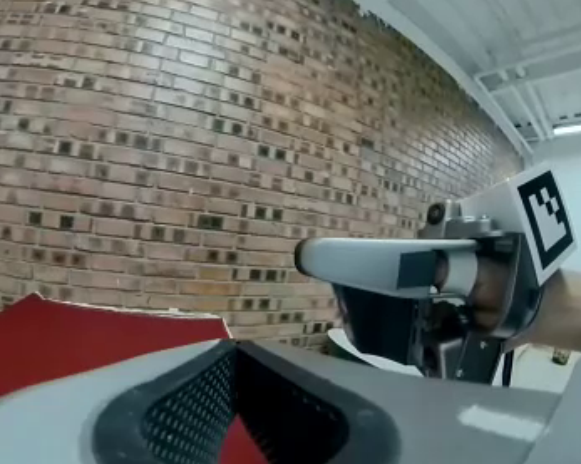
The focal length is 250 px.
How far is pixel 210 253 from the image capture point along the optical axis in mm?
852

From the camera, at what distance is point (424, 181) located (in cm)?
153.4

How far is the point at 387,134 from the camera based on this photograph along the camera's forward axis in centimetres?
132.5

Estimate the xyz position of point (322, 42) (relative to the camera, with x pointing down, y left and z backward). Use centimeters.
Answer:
(-90.9, -19.4, -107.2)

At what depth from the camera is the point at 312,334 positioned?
113.0 centimetres

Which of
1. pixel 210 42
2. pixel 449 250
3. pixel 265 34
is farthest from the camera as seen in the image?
pixel 265 34

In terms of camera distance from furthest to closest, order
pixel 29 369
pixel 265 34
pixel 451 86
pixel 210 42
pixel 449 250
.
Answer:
1. pixel 451 86
2. pixel 265 34
3. pixel 210 42
4. pixel 29 369
5. pixel 449 250

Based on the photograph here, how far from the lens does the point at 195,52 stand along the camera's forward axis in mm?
760

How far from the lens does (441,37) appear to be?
5.682 ft

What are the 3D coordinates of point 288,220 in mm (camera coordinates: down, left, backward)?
(-47, 5, -1015)

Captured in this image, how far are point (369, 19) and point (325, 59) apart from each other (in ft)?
1.94

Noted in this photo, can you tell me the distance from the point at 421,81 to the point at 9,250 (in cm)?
232.5

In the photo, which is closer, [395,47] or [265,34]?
[265,34]

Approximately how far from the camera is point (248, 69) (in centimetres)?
87.9

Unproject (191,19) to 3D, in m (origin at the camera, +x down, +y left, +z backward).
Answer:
(-0.825, 0.339, -0.737)

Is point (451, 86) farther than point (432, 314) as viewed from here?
Yes

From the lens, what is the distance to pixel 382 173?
51.50 inches

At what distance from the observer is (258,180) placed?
933 millimetres

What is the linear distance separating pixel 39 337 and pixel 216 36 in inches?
44.38

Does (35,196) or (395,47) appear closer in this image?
(35,196)

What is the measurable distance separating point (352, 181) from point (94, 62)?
3.796 feet

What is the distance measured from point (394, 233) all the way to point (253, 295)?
853 mm

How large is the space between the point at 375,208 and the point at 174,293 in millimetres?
1012
